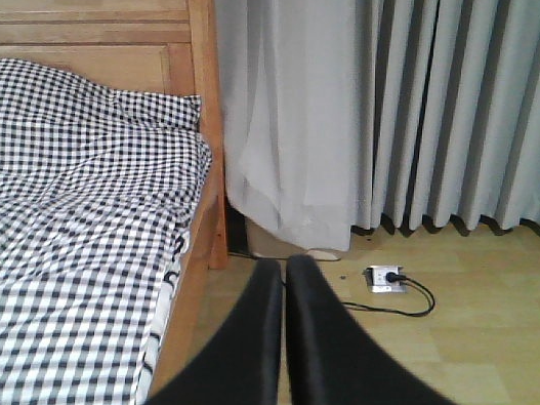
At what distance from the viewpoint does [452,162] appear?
1.737 m

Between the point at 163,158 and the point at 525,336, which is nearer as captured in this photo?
the point at 163,158

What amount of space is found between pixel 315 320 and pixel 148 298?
0.709 meters

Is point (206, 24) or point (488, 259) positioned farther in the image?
point (488, 259)

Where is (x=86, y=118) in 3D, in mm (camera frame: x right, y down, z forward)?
(-460, -212, 1282)

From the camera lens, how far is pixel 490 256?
1767mm

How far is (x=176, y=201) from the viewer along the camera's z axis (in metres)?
1.058

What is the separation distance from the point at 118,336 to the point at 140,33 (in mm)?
922

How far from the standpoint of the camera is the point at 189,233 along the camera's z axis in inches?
38.83

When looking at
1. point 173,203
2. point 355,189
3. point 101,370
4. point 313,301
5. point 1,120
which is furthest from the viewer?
point 355,189

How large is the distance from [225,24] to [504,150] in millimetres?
1037

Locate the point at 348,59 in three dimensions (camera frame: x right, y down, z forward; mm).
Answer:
(231, -417, 1460)

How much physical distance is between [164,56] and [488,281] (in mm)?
1215

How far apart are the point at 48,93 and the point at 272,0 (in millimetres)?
630

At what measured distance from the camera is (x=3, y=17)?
52.30 inches

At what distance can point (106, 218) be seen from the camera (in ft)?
2.929

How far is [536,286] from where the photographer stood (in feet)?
5.346

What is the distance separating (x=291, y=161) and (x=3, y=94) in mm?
786

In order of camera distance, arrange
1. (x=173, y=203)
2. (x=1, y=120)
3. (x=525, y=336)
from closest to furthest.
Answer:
1. (x=173, y=203)
2. (x=1, y=120)
3. (x=525, y=336)

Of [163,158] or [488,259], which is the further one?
[488,259]

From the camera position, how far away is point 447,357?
1.383m

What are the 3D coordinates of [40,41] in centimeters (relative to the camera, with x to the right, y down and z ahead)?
(-61.3, -43.1, 135.7)

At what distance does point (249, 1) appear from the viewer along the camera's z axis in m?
1.432
